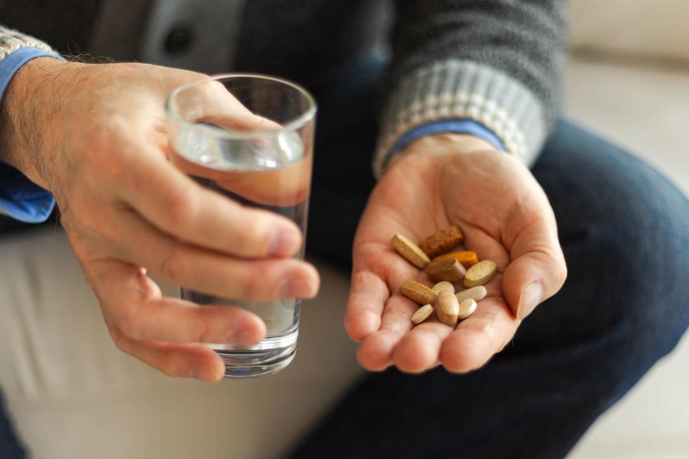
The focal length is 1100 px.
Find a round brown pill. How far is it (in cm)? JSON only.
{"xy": [445, 270], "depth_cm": 52.1}
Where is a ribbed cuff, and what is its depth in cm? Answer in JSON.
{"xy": [463, 104], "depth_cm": 62.2}
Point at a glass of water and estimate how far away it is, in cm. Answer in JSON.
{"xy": [248, 181], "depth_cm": 43.5}
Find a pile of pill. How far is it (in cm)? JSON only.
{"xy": [444, 276], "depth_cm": 52.4}
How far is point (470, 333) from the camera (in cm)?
46.6
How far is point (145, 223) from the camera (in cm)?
43.1
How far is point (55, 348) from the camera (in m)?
0.608
